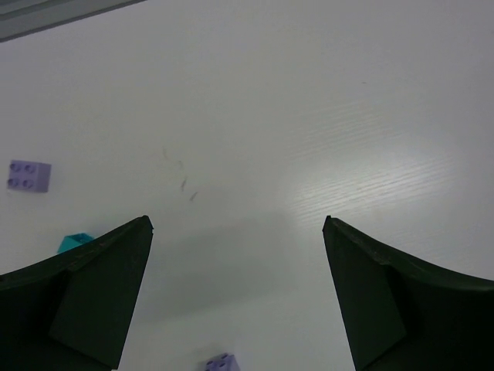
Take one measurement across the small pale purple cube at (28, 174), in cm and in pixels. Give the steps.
Real span ≈ 3.0 cm
Edge pixels: (27, 190), (30, 162)
Span in pixels = √((30 - 27)² + (190 - 162)²) = 28 px
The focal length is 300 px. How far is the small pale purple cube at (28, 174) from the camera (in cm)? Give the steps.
Depth = focal length · real span / span in pixels = 300 · 3.0 / 28 = 32.1 cm
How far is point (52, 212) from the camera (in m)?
0.331
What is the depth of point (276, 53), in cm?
32.8
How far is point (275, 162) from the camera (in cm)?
32.0
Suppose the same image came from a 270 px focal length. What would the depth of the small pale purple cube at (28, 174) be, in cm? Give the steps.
Depth = focal length · real span / span in pixels = 270 · 3.0 / 28 = 28.9 cm
